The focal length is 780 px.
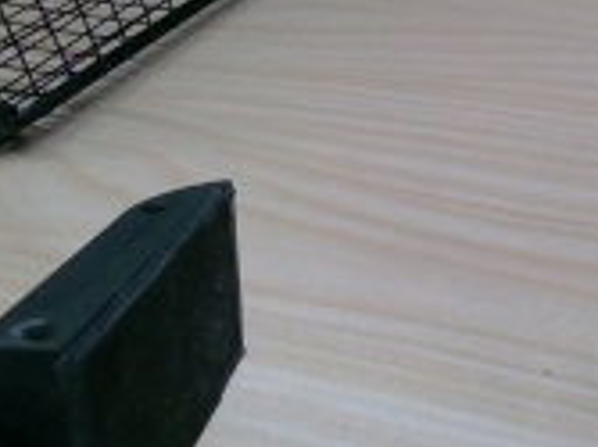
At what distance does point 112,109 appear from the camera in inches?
10.70

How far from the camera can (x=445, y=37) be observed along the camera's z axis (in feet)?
0.923

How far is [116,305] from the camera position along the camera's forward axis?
0.233 ft

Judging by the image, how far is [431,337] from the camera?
0.569ft

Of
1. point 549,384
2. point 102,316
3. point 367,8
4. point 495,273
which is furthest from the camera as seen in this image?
point 367,8

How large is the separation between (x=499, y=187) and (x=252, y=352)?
3.17 inches

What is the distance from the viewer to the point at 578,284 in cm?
17.7

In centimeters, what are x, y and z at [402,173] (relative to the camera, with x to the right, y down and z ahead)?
(3.0, -1.4, 22.1)

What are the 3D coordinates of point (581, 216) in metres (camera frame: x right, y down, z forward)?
(0.074, -0.001, 0.195)

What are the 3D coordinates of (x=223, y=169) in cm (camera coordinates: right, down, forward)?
(-2.1, -1.6, 23.5)

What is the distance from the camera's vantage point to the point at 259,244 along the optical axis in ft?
0.680

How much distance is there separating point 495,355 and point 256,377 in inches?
2.02

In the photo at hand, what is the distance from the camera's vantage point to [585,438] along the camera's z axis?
147mm

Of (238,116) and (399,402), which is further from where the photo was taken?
(238,116)

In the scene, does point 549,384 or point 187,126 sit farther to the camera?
point 187,126

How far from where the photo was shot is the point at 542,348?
165 millimetres

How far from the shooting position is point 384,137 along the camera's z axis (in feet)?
0.775

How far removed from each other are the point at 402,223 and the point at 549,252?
0.129 feet

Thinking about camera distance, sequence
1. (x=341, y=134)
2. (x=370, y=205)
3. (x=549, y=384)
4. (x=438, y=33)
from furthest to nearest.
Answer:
(x=438, y=33), (x=341, y=134), (x=370, y=205), (x=549, y=384)

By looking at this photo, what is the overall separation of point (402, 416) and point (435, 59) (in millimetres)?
150

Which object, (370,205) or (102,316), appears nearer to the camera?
(102,316)

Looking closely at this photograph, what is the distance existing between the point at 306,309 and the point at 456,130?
8.2cm

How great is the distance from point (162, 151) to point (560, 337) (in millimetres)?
135
